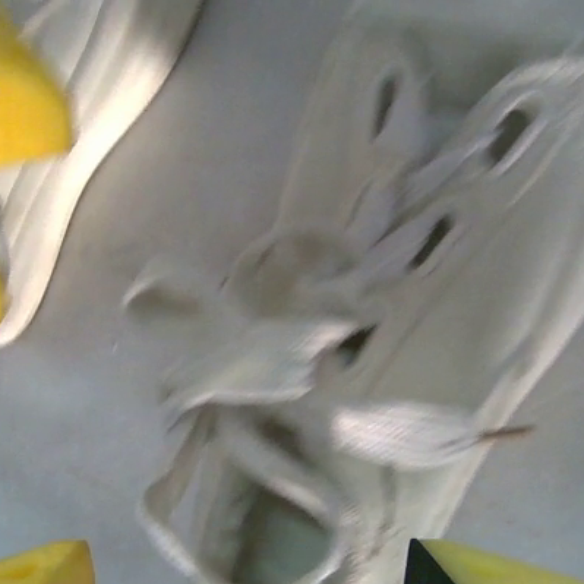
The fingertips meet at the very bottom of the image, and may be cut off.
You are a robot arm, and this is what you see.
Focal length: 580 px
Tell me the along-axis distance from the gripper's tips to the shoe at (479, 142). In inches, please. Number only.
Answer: 3.4
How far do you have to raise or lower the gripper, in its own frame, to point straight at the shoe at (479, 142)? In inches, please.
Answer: 2.2 up
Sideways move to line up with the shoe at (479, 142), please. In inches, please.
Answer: 2.3 right
